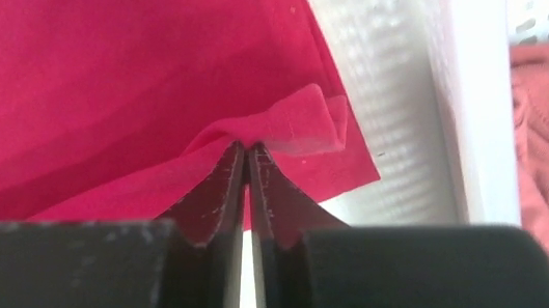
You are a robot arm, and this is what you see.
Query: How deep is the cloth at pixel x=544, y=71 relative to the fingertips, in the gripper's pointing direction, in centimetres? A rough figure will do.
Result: 5 cm
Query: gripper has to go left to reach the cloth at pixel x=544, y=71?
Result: No
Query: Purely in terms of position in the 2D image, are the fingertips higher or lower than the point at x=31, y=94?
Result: Lower
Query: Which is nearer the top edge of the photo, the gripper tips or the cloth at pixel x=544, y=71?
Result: The cloth at pixel x=544, y=71
